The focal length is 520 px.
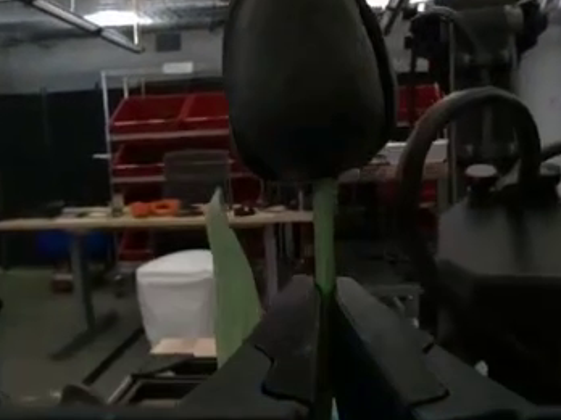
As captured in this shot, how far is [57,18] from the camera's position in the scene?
178.47 inches

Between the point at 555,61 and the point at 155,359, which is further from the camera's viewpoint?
the point at 555,61

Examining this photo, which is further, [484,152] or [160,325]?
[160,325]

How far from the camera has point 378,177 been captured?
2393 mm

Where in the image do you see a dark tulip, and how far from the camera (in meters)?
(307, 57), 0.087 meters

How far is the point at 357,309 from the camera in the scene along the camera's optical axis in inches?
3.47

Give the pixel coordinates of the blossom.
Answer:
(319, 267)

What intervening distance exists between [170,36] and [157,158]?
174.3 cm

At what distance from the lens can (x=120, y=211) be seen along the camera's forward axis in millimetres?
2963

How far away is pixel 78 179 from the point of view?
13.004 ft

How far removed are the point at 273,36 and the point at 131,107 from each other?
12.529ft

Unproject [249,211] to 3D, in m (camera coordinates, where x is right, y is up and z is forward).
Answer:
(-0.167, -0.009, 2.775)

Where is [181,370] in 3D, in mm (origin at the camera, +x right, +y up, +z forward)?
(-115, -187, 604)

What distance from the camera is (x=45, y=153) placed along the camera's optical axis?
158.15 inches

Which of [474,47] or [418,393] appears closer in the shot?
[418,393]

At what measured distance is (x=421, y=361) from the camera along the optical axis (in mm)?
69

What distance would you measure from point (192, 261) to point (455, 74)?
6.910 feet

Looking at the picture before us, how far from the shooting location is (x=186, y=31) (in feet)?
15.92

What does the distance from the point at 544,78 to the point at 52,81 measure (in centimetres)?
466.9
